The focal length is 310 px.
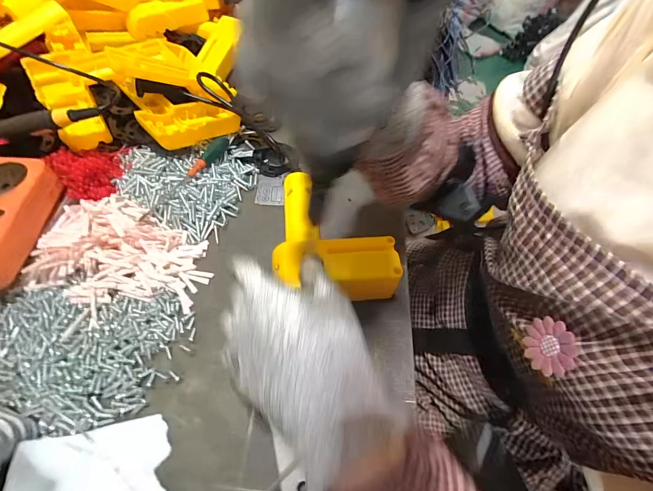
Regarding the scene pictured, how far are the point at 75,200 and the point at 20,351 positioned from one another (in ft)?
0.495

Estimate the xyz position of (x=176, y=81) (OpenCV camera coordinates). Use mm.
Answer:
(-181, -197, 372)

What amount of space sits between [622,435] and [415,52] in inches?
9.80

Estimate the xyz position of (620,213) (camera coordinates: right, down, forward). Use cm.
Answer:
(18.2, -2.0, 19.2)

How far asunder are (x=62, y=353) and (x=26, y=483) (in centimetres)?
8.7

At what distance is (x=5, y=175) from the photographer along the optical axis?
0.292 m

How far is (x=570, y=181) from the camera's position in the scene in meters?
0.217

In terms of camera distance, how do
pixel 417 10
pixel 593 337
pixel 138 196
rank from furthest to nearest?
pixel 138 196, pixel 593 337, pixel 417 10

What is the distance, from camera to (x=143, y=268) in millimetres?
301

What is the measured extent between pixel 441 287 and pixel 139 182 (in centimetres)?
40.9

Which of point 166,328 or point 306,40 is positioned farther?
point 166,328

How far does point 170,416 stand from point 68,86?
0.387 metres

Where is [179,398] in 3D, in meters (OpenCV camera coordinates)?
(-0.120, 0.125, 0.253)

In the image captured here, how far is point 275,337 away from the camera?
0.589ft

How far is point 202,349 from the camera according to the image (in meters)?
0.277

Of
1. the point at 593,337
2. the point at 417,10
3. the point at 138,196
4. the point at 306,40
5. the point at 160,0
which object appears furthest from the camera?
the point at 160,0

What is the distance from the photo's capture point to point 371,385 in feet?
0.510

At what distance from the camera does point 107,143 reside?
1.170ft

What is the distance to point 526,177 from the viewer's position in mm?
227

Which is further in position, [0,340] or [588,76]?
[0,340]

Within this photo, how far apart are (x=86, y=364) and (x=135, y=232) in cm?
12.4

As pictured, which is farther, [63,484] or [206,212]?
[206,212]

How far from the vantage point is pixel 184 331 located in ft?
0.922
